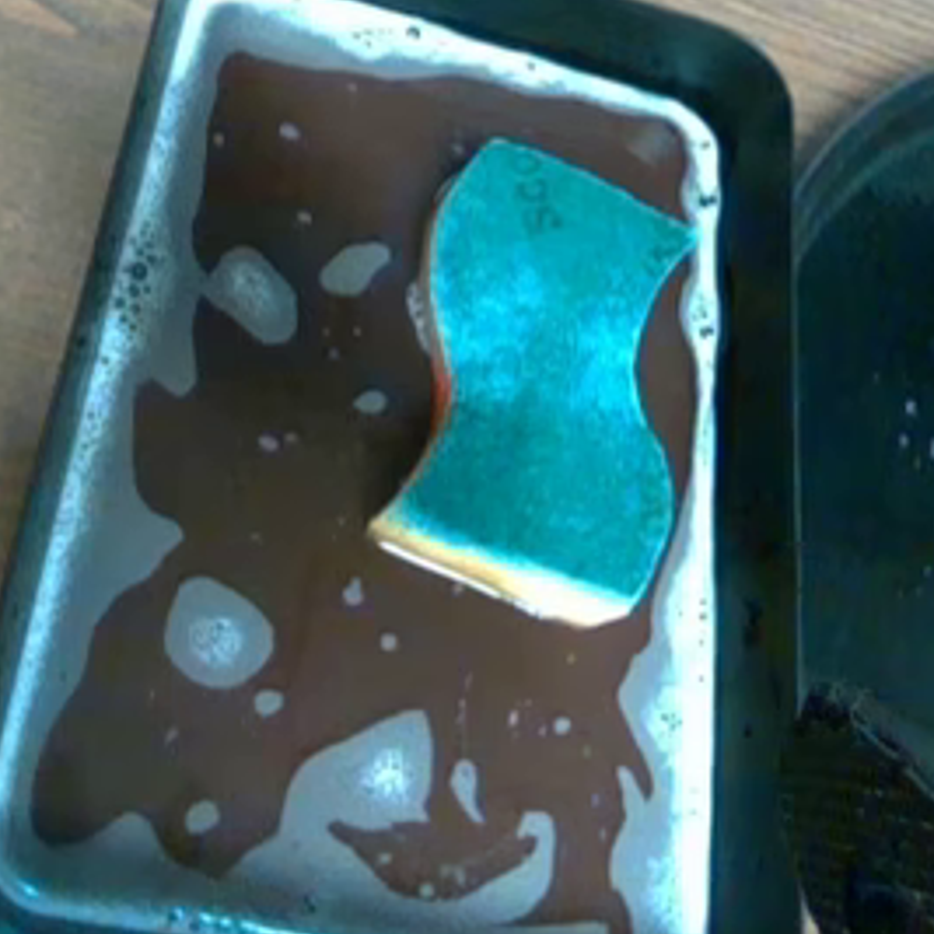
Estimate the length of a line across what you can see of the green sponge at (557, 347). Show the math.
Physical span ≈ 11.8 cm
Endpoints: (507, 600), (591, 178)
Apparent span = √((591 - 507)² + (600 - 178)²) = 430 px
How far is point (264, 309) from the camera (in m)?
0.303
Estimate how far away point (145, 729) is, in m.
0.258
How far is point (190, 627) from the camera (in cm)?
26.9
